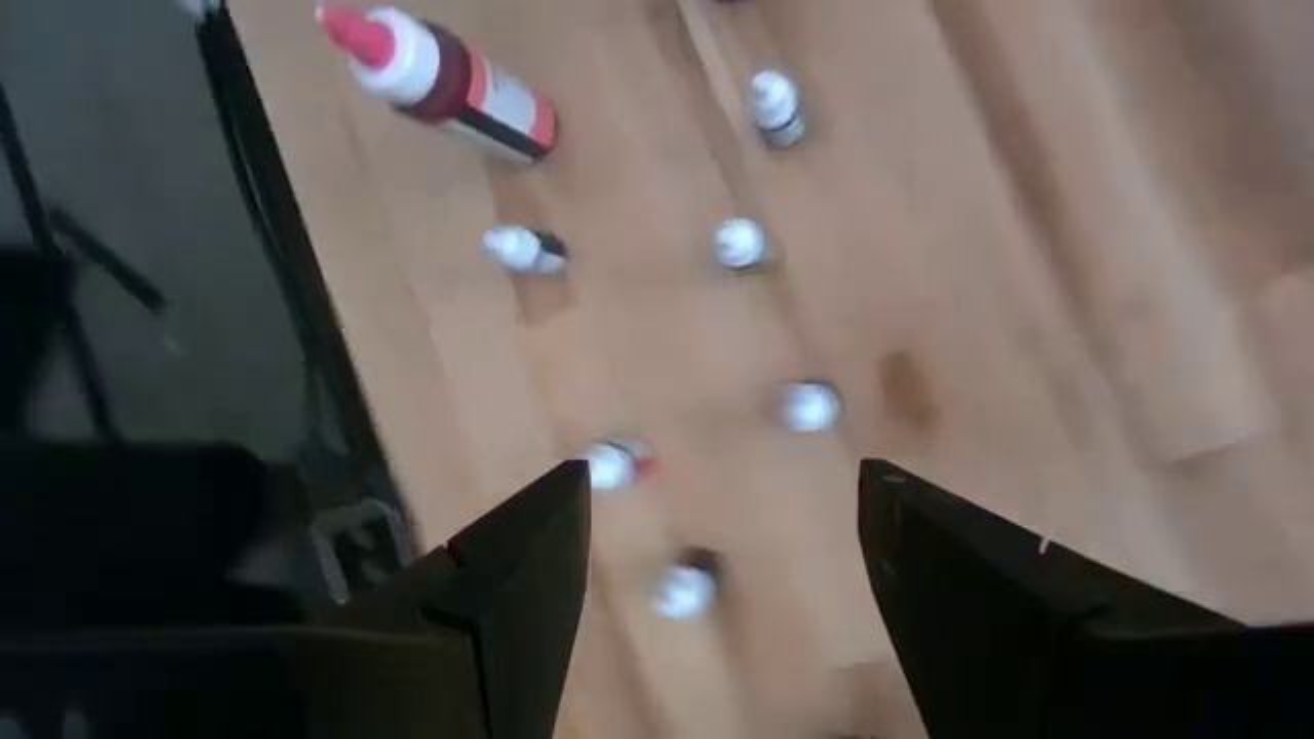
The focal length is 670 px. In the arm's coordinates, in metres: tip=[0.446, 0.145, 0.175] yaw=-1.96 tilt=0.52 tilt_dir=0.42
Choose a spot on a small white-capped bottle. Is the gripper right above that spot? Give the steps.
Small white-capped bottle: pixel (809, 399)
Spot straight below the gripper: (857, 412)
Error right in the picture: about -0.013 m
Error up in the picture: about 0.008 m
Picture right, in the arm's axes = (cos(yaw), sin(yaw)) = (cos(-1.96), sin(-1.96)) = (-0.379, -0.925)
Picture up, in the arm's axes = (-sin(yaw), cos(yaw)) = (0.925, -0.379)
Move = error right * picture right + error up * picture up = -0.013 * (-0.379, -0.925) + 0.008 * (0.925, -0.379) = (0.012, 0.009) m
New position = tip + move = (0.446, 0.145) + (0.012, 0.009) = (0.458, 0.154) m
Length of the move = sqrt(0.012^2 + 0.009^2) = 0.015 m
Lined up (within 0.02 m)? 0.015 < 0.02, so yes
